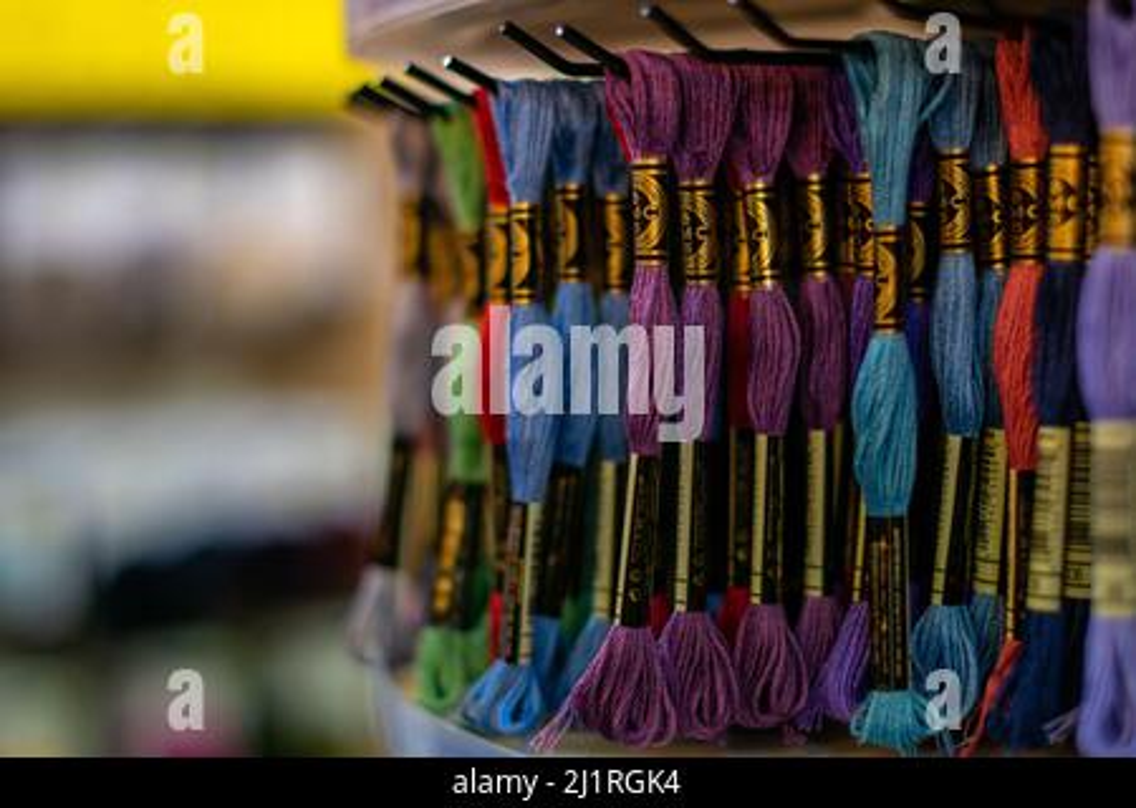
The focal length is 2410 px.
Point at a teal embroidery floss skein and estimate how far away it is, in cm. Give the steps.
Position in the image: (887, 387)
Endpoints: (887, 34), (887, 746)
Span in pixels = 746 - 34 = 712 px
Physical span ~ 16.2 cm
Depth = focal length * physical span / span in pixels = 2410 * 16.2 / 712 = 54.8 cm
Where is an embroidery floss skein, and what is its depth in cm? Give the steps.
Position in the image: (1051, 385)
Endpoints: (1036, 743), (1071, 21)
Span in pixels = sqrt((1071 - 1036)**2 + (743 - 21)**2) = 723 px
Physical span ~ 16.1 cm
Depth = focal length * physical span / span in pixels = 2410 * 16.1 / 723 = 53.7 cm
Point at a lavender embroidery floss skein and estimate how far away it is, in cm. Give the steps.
Position in the image: (629, 637)
Endpoints: (619, 738), (655, 56)
Span in pixels = sqrt((655 - 619)**2 + (738 - 56)**2) = 683 px
Physical span ~ 15.7 cm
Depth = focal length * physical span / span in pixels = 2410 * 15.7 / 683 = 55.4 cm
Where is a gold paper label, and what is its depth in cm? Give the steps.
Position in the image: (1048, 518)
Endpoints: (1043, 609), (1056, 427)
Span in pixels = sqrt((1056 - 1043)**2 + (609 - 427)**2) = 182 px
Physical span ~ 4.1 cm
Depth = focal length * physical span / span in pixels = 2410 * 4.1 / 182 = 54.3 cm
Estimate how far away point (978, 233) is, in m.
0.55
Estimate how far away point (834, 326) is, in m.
0.56
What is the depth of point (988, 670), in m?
0.55
